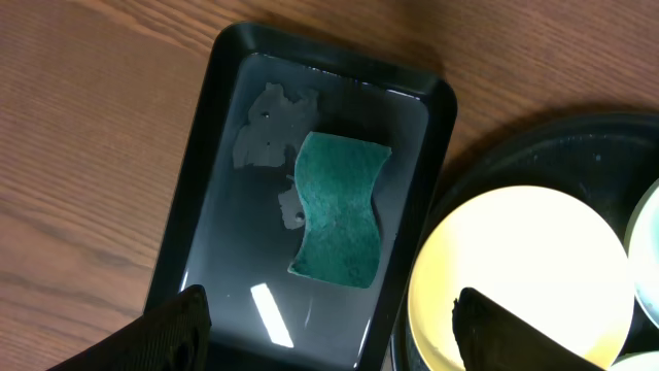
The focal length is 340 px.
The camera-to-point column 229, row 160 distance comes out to 11 inches.
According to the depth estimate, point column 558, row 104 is 11 inches from the camera.
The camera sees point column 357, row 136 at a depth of 11 inches.
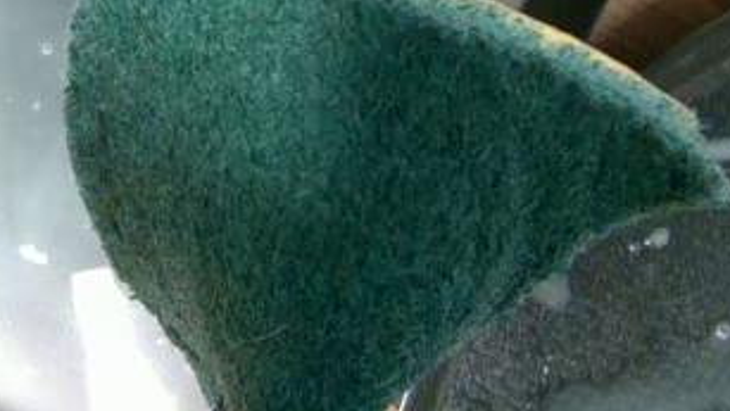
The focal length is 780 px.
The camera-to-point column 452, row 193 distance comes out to 3 inches.
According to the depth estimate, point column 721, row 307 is 10 inches from the camera.
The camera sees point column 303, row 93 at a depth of 3 inches.
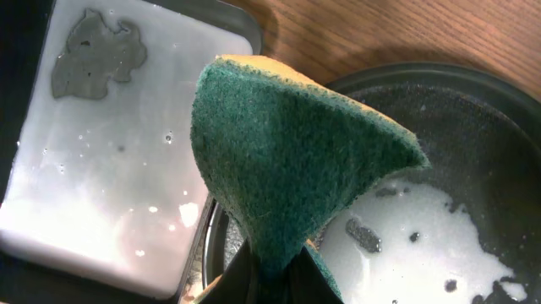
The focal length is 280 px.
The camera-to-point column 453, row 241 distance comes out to 10 inches.
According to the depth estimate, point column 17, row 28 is 8 inches from the camera.
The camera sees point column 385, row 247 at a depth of 10 inches.
